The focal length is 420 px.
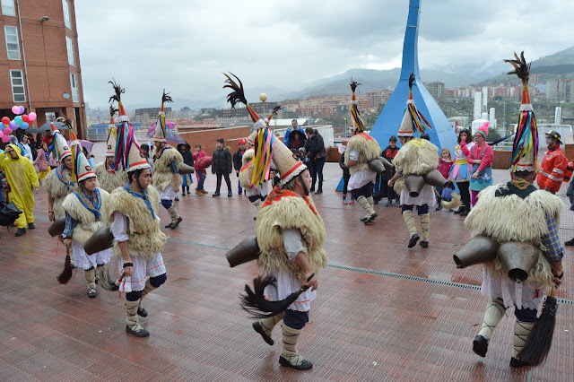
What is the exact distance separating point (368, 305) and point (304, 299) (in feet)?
5.66

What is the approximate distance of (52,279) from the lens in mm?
6367

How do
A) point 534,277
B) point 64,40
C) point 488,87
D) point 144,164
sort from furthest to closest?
point 64,40 > point 488,87 > point 144,164 > point 534,277

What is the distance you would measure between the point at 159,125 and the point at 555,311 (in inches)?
315

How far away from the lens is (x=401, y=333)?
14.4 ft

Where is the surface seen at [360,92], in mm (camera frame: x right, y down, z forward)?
(1696, -2251, 9672)

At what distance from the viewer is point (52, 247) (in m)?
8.05

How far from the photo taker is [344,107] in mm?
10117

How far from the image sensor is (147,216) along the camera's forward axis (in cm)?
442

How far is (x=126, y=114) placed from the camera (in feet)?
16.0

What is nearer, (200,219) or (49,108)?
(200,219)

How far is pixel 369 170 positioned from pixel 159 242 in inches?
208

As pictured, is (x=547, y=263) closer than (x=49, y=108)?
Yes

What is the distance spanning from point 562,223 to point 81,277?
8.80 metres

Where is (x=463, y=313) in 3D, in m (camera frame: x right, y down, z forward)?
(1.99, 1.38, 4.77)

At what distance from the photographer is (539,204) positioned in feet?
11.1

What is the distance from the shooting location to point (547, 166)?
24.9 ft

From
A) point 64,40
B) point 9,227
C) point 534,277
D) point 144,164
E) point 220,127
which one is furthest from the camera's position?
point 64,40

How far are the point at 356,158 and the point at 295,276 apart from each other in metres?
5.39

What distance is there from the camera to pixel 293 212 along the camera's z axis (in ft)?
11.3

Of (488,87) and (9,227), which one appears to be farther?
(488,87)

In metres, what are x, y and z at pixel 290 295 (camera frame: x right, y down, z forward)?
(0.03, 0.88, 3.54)

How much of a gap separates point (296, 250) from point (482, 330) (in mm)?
1768
